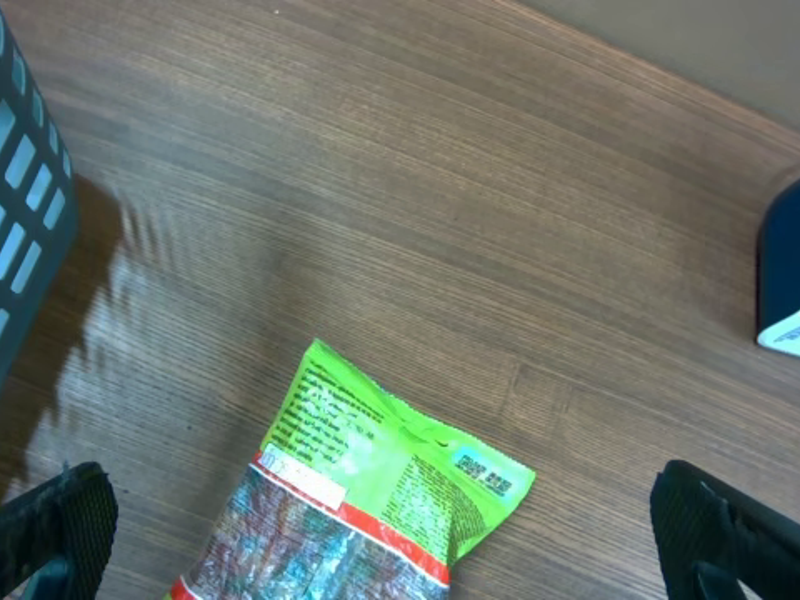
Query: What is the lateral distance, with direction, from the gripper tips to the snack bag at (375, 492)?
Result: left by 4 millimeters
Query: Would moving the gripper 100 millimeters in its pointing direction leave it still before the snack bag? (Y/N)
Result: Y
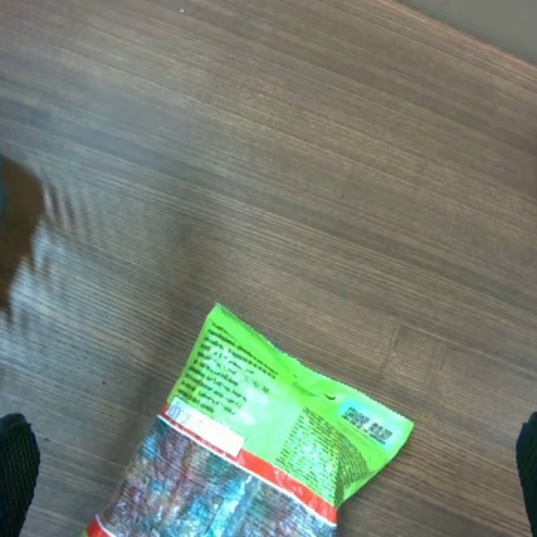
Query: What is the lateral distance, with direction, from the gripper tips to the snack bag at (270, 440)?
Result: left by 4 millimeters
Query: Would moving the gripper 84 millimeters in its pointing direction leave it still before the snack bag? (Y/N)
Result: Y
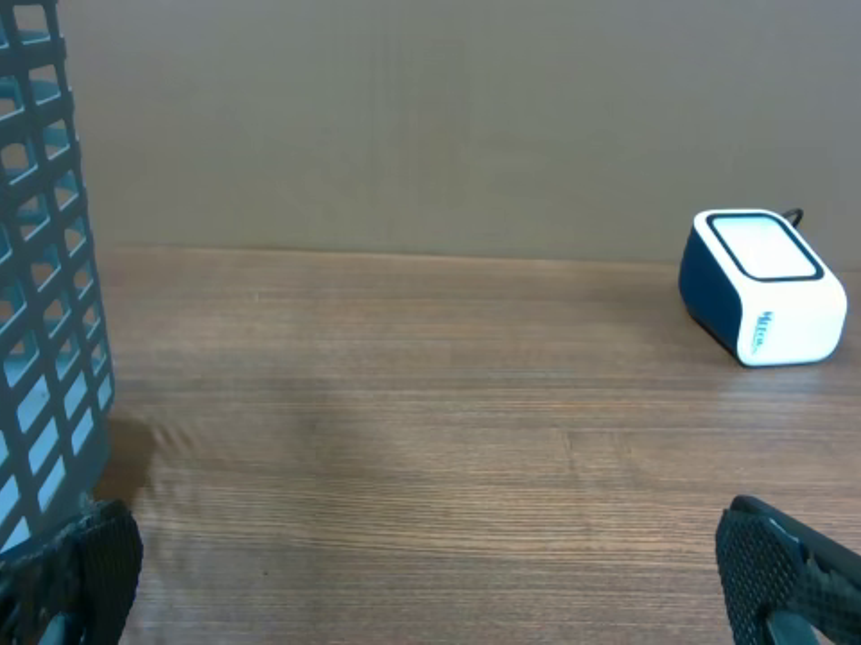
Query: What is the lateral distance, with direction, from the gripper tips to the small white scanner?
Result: right by 248 millimeters
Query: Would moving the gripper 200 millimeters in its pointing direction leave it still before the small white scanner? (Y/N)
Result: Y
